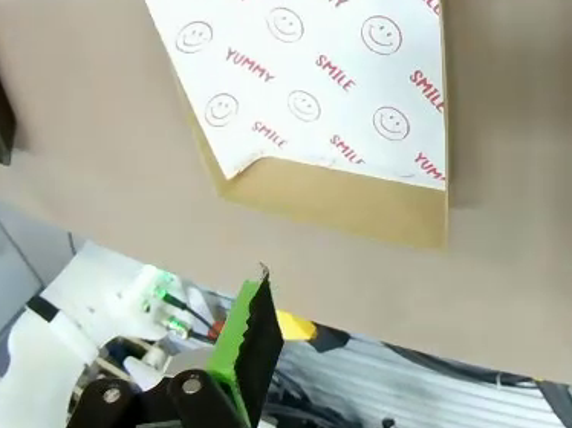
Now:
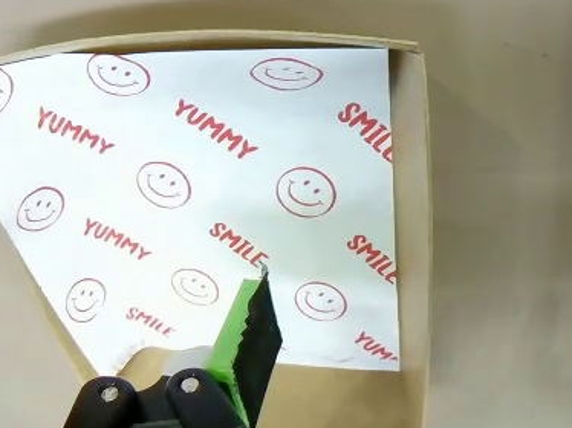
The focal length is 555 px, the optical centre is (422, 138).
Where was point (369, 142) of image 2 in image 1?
[424, 0]
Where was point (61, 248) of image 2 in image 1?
[208, 68]
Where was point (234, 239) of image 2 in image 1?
[332, 68]
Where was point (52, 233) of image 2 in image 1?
[202, 55]
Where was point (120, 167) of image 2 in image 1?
[254, 10]
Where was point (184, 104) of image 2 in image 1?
out of view
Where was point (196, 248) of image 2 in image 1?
[306, 74]
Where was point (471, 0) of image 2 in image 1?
out of view
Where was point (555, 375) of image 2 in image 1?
out of view
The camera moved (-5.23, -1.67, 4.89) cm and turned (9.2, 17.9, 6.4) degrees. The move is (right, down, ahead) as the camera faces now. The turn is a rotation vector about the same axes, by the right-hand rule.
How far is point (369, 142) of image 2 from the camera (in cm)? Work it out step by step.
In image 1: (424, 0)
Lens distortion: small
Corrected for the turn = (424, 0) rotated by (-9.2, -17.9, -6.4) degrees = (236, 98)
Disparity in x = 236 - 369 = -133 px
Pixels from centre = 236 - 422 = -186 px
Depth = (focal length · move right - pixels from centre · move ahead) / disparity = (555 · (-5.23) - (-186) · 4.89) / (-133) = (-2902.65 - (-909.54)) / (-133) = -1993.11 / (-133) = 15.0 cm
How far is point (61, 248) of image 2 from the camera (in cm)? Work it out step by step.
In image 1: (208, 68)
Lens distortion: too large to triangulate
Estimated depth ≈ 14.9 cm
